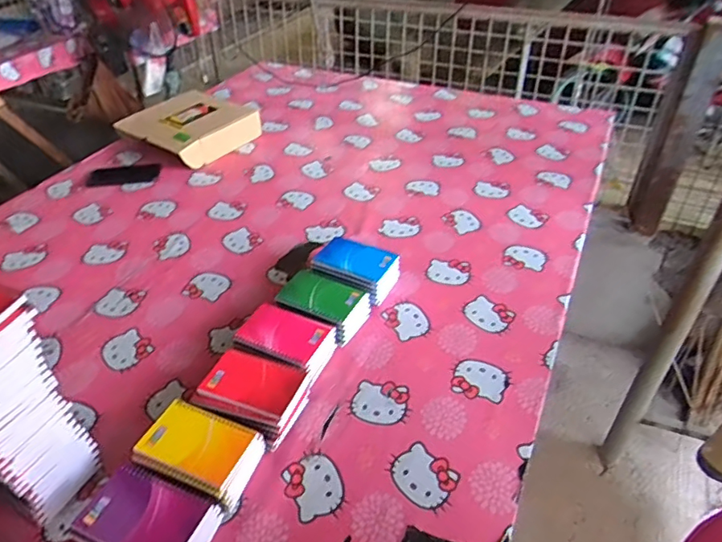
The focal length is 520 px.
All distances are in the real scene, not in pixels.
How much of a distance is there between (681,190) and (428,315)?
1630 mm

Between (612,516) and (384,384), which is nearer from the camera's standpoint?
(384,384)

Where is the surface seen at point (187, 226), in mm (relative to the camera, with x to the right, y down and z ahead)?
(-380, -98, 1135)

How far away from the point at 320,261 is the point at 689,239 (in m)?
1.709

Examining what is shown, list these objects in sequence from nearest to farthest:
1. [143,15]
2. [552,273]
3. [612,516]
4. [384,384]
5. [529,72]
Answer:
[384,384]
[552,273]
[612,516]
[529,72]
[143,15]

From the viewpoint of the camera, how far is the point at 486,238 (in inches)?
43.32

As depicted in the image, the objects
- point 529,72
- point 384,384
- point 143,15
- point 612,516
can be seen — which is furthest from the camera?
point 143,15

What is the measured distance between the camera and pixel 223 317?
2.970 ft

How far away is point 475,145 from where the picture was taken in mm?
1451

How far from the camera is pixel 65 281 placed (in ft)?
3.263

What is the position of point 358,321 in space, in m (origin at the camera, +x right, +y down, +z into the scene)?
(-0.003, 0.085, 0.874)

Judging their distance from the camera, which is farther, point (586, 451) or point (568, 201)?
point (586, 451)

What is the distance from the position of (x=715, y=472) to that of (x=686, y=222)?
3.077ft

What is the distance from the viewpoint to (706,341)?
2073 mm

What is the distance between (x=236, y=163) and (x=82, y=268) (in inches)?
19.50

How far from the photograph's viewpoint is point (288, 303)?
0.854m

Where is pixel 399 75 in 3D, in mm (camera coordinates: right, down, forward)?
(140, -698, 1855)

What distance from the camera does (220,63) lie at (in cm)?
216.0

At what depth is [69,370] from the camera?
815 mm

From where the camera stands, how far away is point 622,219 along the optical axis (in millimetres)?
1892

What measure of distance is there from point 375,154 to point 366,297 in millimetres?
608

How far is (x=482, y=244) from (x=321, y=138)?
2.063 feet
